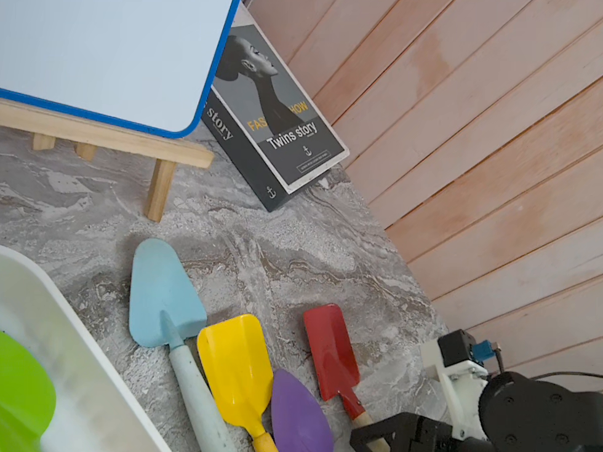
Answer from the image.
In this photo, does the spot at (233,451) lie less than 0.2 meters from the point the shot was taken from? Nope
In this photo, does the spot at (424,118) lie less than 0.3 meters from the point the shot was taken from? Nope
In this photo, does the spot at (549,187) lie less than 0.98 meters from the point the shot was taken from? Yep
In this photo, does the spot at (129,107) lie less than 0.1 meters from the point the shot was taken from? Nope
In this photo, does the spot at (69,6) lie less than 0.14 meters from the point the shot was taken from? Nope
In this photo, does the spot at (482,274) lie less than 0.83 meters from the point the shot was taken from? Yep
